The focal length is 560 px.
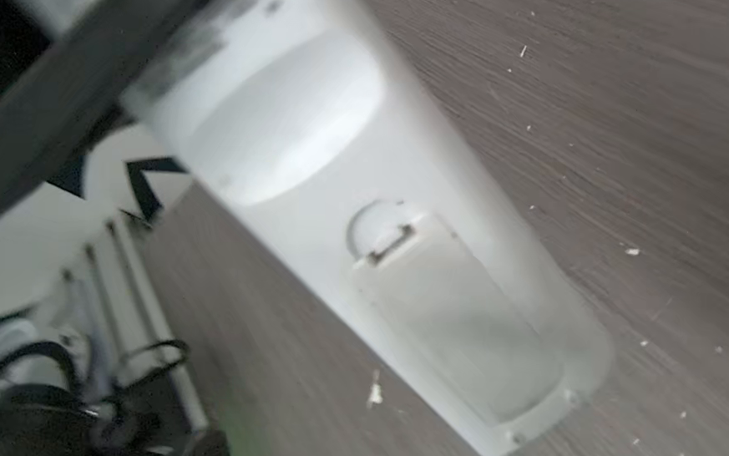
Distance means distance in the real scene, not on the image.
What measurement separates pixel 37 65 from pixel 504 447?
131 millimetres

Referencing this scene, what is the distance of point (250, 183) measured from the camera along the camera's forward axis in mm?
127

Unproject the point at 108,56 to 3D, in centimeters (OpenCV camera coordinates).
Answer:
(-4.1, -2.8, 10.3)

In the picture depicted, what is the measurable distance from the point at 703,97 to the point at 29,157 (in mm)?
322

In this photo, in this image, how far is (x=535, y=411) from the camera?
149mm

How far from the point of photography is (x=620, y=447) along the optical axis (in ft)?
0.88

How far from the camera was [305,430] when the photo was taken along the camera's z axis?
1.311ft

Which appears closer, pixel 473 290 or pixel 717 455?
pixel 473 290

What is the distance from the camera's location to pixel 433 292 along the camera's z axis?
13.4 centimetres

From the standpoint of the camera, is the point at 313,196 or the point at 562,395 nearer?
the point at 313,196

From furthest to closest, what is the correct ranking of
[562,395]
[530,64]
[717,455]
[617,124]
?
[530,64]
[617,124]
[717,455]
[562,395]

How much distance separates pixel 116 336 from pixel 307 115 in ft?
1.64

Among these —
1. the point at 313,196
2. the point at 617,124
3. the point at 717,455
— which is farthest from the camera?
the point at 617,124

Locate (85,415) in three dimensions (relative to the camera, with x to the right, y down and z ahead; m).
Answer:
(-0.142, 0.090, 0.369)

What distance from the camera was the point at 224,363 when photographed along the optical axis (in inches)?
18.60

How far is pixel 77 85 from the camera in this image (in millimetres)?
105

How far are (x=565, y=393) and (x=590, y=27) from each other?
30.3cm

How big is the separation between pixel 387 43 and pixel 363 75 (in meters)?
0.01

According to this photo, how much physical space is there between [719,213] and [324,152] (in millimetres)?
247

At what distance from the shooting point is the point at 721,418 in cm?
24.3

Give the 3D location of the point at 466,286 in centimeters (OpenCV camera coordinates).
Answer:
(2.4, 1.3, 13.4)

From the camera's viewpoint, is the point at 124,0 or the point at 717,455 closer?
the point at 124,0

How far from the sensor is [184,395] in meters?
0.48
